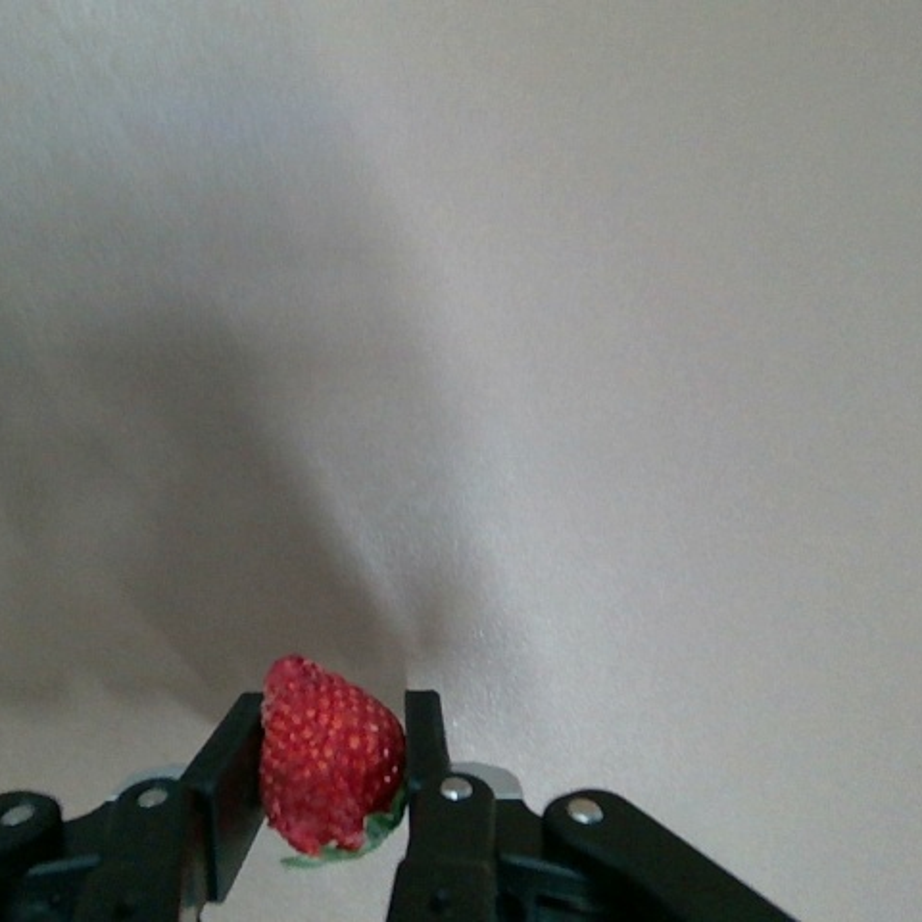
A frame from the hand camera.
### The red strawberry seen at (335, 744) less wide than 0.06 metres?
yes

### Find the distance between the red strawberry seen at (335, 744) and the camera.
That's 13.2 centimetres.

